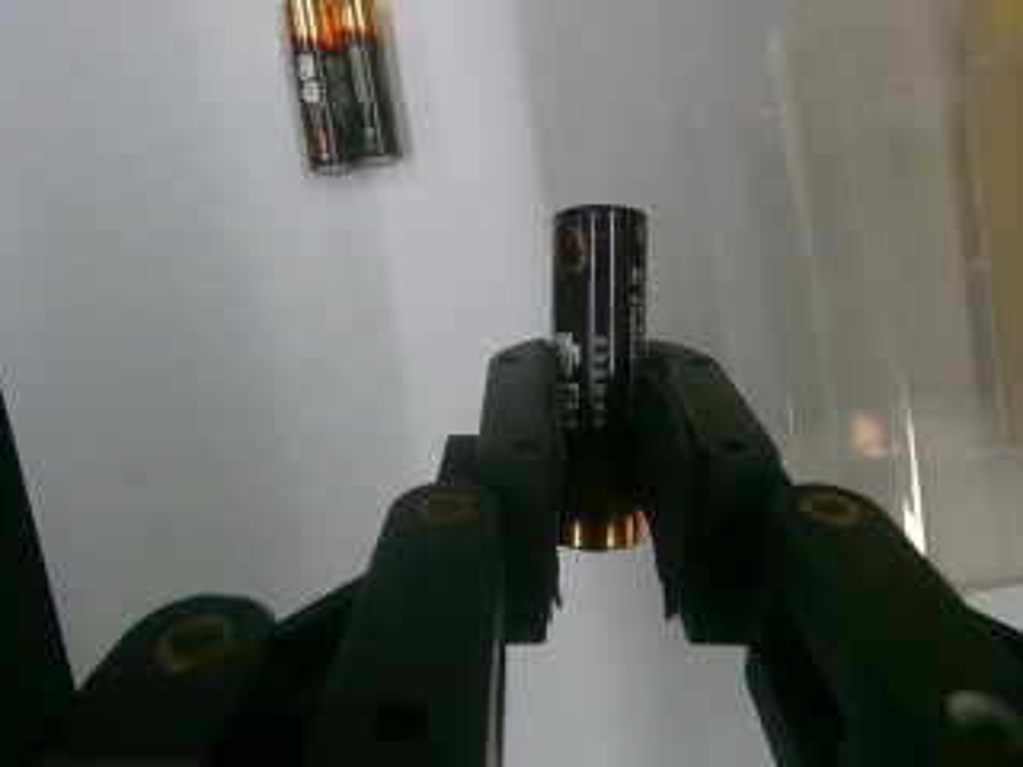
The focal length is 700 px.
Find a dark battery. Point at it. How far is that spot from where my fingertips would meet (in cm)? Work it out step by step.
Where the fingertips would meet: pixel (596, 423), depth ≈ 11.2 cm
Dark battery: pixel (330, 119), depth ≈ 20.5 cm
Forward = object depth − fingertip depth = 20.5 − 11.2 = 9.3 cm
Right of the fingertips ≈ -7.1 cm
Down from the fingertips ≈ -8.5 cm
Straight-line distance = √(forward² + right² + down²) = √(9.3² + (-7.1)² + (-8.5)²) = 14.5 cm
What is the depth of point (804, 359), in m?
0.232
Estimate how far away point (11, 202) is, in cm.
21.5
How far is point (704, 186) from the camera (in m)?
0.225
